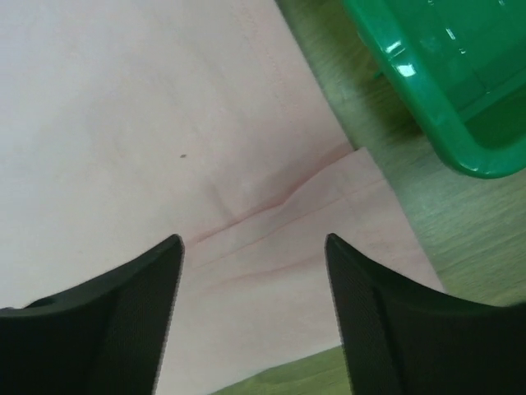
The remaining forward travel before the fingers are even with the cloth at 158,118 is 9.0 cm.
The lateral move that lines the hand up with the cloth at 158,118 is 6.1 cm to the left.
